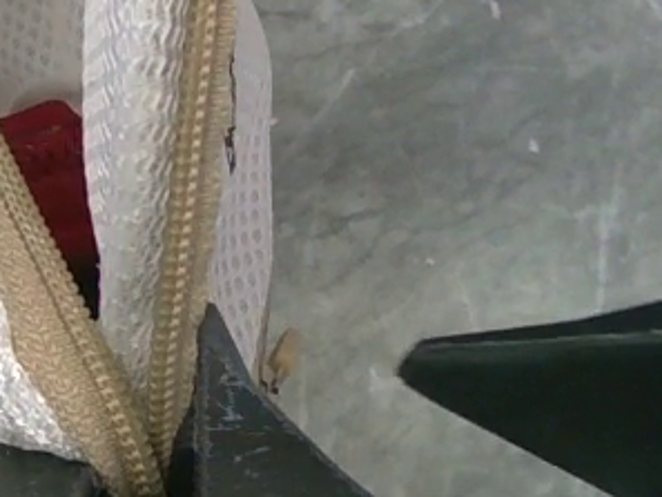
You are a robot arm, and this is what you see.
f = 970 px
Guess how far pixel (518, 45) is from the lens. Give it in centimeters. 46.5
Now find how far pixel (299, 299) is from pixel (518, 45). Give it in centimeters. 16.6
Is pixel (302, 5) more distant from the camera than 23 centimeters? Yes.
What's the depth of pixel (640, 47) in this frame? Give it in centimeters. 50.0
